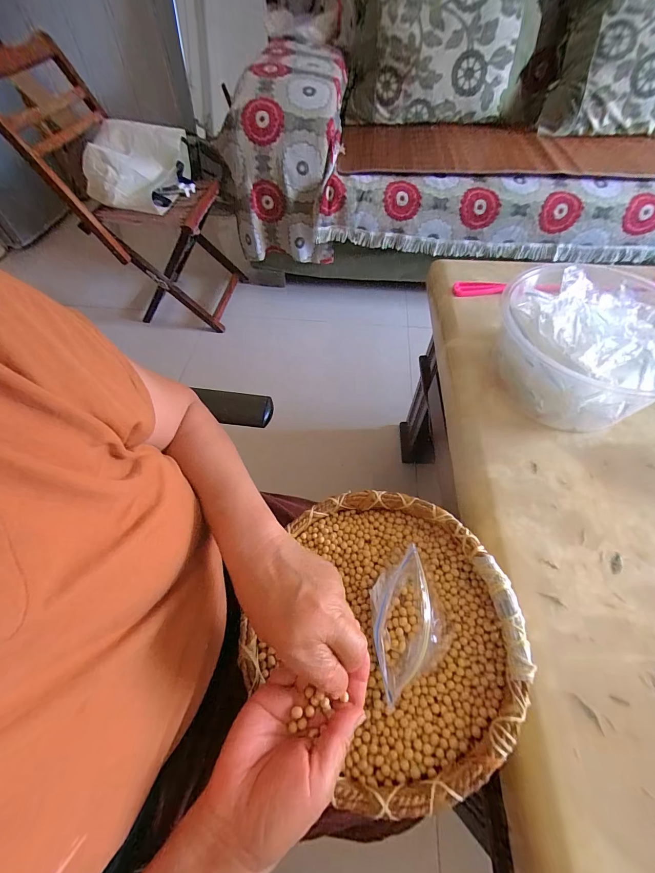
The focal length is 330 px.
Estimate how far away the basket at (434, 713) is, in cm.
30.2
